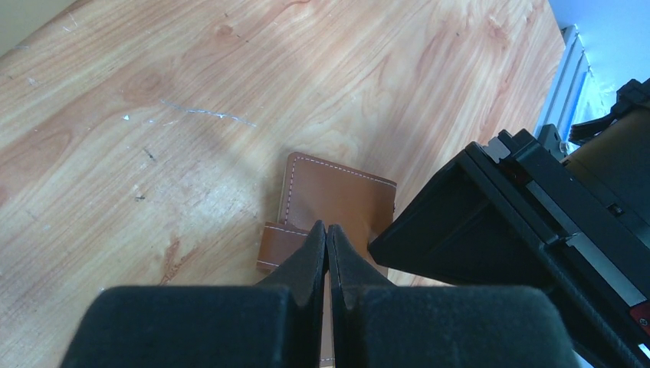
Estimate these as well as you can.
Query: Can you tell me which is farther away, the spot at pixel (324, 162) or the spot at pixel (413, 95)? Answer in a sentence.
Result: The spot at pixel (413, 95) is further away.
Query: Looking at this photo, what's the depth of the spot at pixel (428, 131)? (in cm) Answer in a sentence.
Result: It's 25 cm away.
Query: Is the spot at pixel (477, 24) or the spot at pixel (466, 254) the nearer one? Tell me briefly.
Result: The spot at pixel (466, 254), it seems.
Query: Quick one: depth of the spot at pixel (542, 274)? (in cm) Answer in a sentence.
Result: The depth is 13 cm.
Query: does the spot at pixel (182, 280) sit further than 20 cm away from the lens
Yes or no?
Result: no
